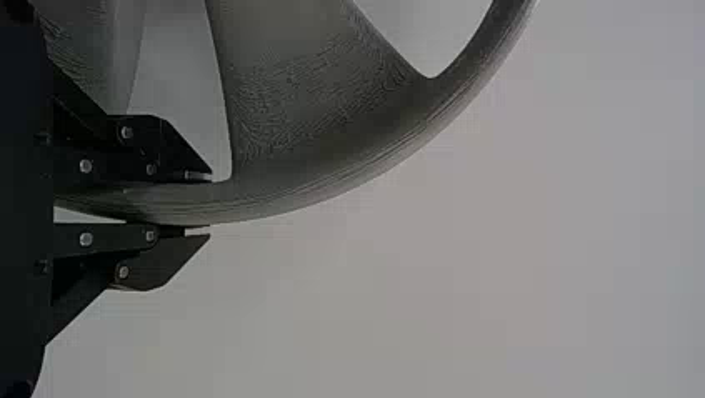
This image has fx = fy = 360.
A string stretched from the wheel at column 307, row 170 to point column 625, row 217 would measure 22.9 cm.
A string stretched from point column 147, row 94 to point column 314, row 119 would measure 14.2 cm.
A string stretched from point column 229, row 257 to point column 467, row 310 would measure 16.0 cm.
A string stretched from point column 290, row 190 to point column 305, row 380 would measure 17.0 cm.
The estimated depth of the wheel at column 307, row 170 from the camera is 12.4 cm.
Judging by eye, point column 314, row 119 is 14.2 cm from the camera.
